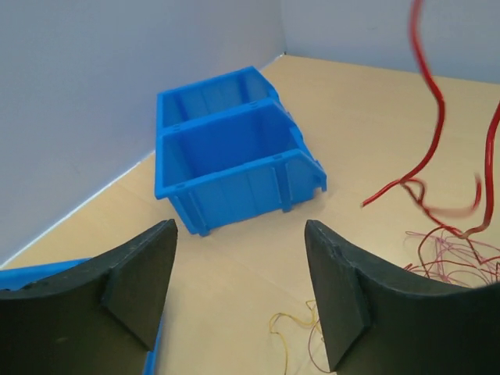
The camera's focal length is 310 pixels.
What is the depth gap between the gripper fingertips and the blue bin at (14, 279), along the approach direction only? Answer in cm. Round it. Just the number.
6
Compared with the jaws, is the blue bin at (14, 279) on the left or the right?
left
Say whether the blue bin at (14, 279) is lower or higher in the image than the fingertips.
lower
